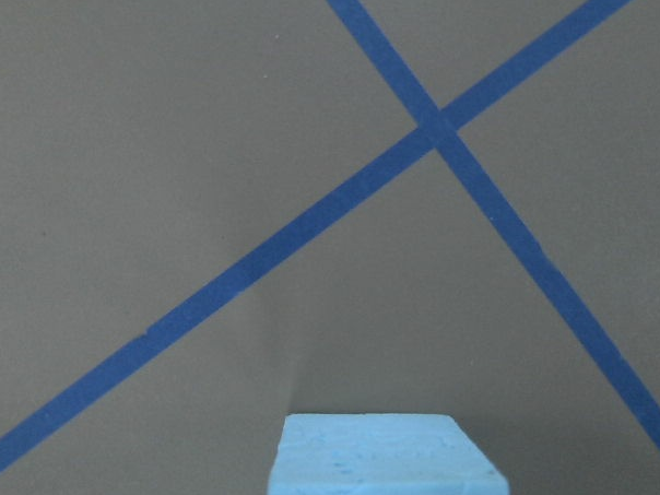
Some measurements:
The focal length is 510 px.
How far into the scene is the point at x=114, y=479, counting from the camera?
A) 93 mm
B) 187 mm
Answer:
B
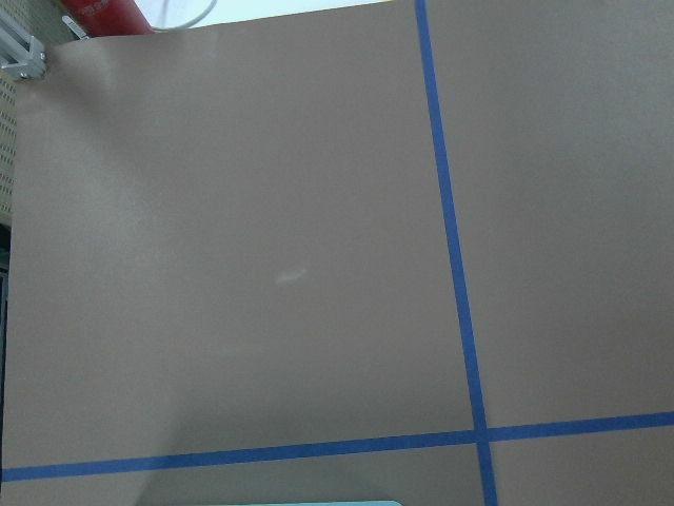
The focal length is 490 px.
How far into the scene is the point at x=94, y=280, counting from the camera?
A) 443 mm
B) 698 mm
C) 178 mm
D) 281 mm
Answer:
A
